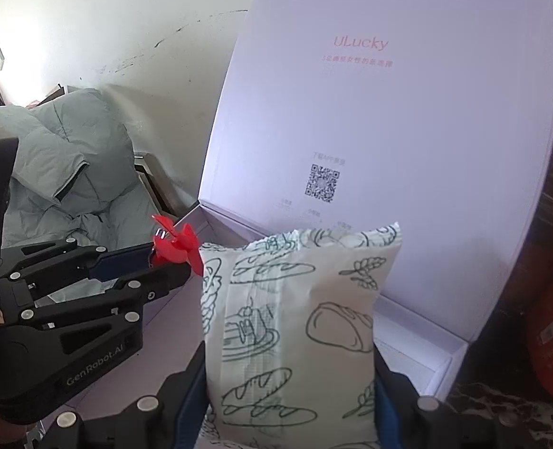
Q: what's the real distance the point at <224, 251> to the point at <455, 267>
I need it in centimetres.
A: 10.8
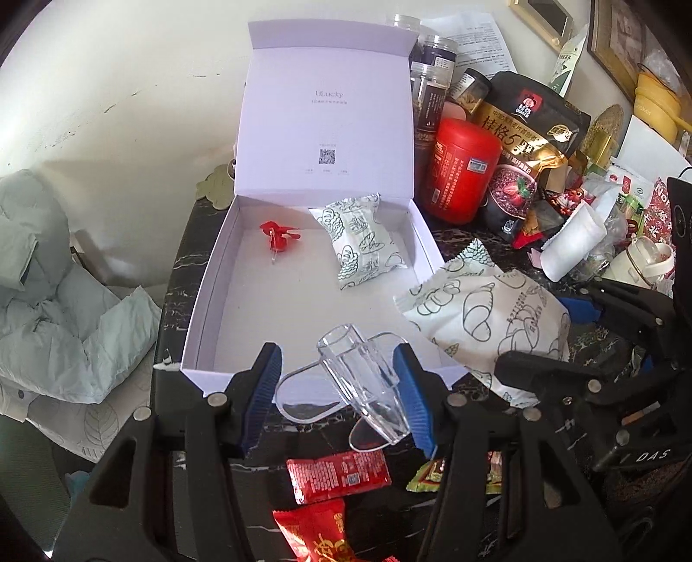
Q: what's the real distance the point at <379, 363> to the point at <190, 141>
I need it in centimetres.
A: 52.4
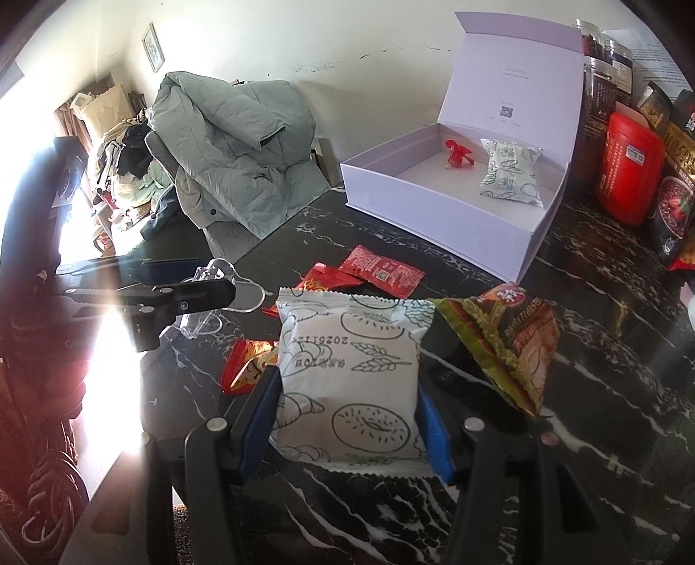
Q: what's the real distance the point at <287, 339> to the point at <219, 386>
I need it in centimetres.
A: 12.9
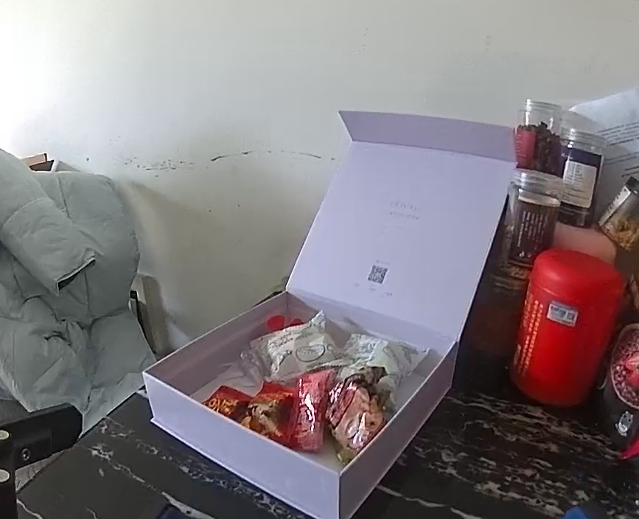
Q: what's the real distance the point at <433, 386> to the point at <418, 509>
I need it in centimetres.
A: 12.7
